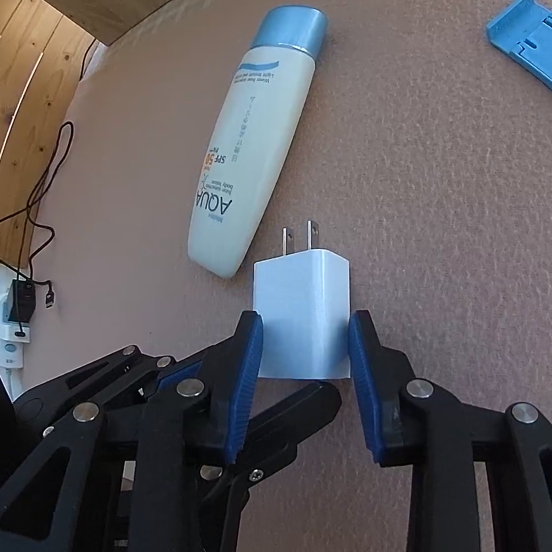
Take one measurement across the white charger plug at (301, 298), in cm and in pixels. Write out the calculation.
True size ~ 4.5 cm
Endpoints: (301, 251), (301, 379)
Size in pixels = 379 - 251 = 128 px
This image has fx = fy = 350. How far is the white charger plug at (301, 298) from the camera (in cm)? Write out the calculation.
Depth = focal length * true size / size in pixels = 350 * 4.5 / 128 = 12.3 cm
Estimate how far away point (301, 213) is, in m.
0.161
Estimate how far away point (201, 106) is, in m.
0.227
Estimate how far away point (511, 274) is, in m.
0.106
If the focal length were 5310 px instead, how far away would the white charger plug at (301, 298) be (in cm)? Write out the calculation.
Depth = focal length * true size / size in pixels = 5310 * 4.5 / 128 = 186.7 cm
